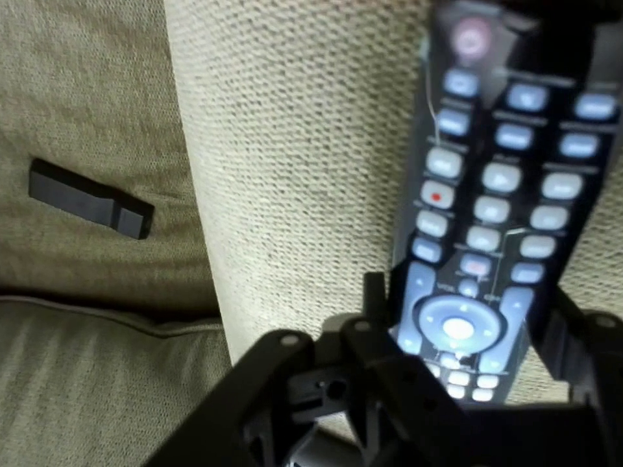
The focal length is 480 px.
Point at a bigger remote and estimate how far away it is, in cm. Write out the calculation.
Location: (490, 209)
Edges: (412, 126), (591, 210)
Apparent span = √((591 − 412)² + (210 − 126)²) = 198 px
True span ≈ 4.9 cm
Distance from the camera = focal length × true span ÷ apparent span = 480 × 4.9 ÷ 198 = 11.9 cm
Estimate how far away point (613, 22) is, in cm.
9.4
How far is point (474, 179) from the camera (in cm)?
11.7
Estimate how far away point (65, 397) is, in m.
0.497
